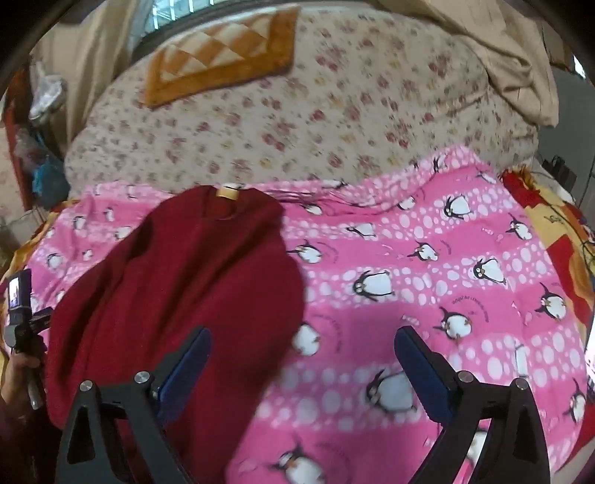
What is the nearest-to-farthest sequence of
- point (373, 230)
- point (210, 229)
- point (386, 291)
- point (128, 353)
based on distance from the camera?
1. point (128, 353)
2. point (386, 291)
3. point (210, 229)
4. point (373, 230)

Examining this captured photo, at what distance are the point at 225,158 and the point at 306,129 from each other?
0.573 feet

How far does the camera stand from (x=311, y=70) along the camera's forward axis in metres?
0.359

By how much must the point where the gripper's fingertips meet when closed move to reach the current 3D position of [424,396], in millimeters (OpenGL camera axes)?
(51, -19, 55)

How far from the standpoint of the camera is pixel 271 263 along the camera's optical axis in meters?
0.290

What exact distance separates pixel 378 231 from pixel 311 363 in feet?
0.899

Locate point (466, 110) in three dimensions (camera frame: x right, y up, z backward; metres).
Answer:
(0.433, 0.397, -0.372)

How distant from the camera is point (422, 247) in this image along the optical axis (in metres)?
0.334

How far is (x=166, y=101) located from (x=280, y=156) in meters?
0.323

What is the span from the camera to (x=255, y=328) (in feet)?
0.711

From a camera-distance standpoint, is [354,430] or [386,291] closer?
[354,430]

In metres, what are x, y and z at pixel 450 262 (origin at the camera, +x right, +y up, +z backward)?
(0.221, 0.002, -0.285)

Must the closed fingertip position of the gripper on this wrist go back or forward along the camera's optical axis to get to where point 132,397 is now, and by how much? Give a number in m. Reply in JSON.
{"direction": "back", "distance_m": 0.076}

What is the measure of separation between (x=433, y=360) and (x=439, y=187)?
40.4 cm

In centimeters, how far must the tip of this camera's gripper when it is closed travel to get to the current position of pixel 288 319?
11.1

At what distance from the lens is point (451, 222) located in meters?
0.323

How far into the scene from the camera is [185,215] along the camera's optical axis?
0.356 meters

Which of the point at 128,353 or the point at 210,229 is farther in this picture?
the point at 210,229

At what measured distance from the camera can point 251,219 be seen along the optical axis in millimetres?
350

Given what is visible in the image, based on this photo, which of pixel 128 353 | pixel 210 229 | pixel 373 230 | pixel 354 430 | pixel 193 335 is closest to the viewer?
pixel 193 335

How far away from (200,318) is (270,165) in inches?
12.90

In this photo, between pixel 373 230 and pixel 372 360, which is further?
pixel 373 230

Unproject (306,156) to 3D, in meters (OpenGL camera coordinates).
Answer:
(0.013, 0.210, -0.419)

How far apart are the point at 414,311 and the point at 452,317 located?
0.159ft

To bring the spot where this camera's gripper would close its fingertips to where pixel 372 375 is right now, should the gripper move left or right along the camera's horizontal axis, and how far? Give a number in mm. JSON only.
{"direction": "right", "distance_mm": 67}

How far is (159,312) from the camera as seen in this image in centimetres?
22.6

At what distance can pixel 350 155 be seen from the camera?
41.9 centimetres
